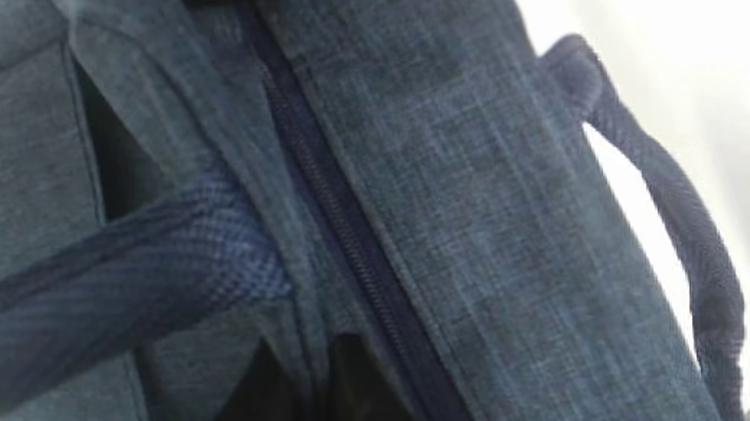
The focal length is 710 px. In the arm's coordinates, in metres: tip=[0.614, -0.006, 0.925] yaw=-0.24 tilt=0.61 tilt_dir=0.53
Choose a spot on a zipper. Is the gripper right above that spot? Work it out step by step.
Zipper: pixel (333, 208)
Going straight down, the gripper lands at: (99, 296)
Offset right in the picture ≈ -0.001 m
Offset up in the picture ≈ 0.031 m
Picture right, in the arm's axes = (cos(yaw), sin(yaw)) = (cos(-0.24), sin(-0.24)) = (0.971, -0.238)
Picture up, in the arm's axes = (-sin(yaw), cos(yaw)) = (0.238, 0.971)
Move = offset right × picture right + offset up × picture up = -0.001 × (0.971, -0.238) + 0.031 × (0.238, 0.971) = (0.006, 0.030) m
New position = tip + move = (0.614, -0.006) + (0.006, 0.030) = (0.620, 0.024) m
Length of the move = √(0.006² + 0.030²) = 0.031 m
Lined up (within 0.02 m)? 0.031 ≥ 0.02, so no
